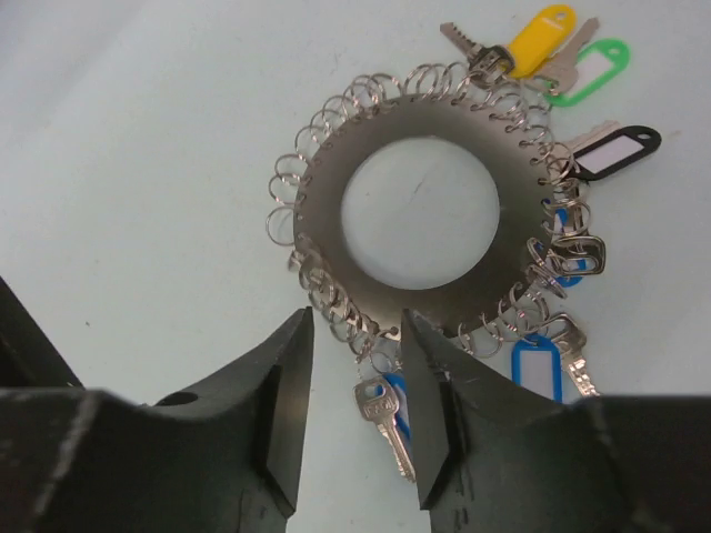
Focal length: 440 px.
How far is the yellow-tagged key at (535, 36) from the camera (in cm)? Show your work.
Actual size ~ 2.2 cm
Edge pixels: (525, 27), (553, 53)
Size in the image = sqrt((553 - 525)**2 + (53 - 27)**2) = 38 px
Distance from the camera = focal length * actual size / size in the image = 440 * 2.2 / 38 = 25.5 cm
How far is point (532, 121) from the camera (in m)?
0.241
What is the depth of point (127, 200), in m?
0.288
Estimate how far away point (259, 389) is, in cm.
8.1
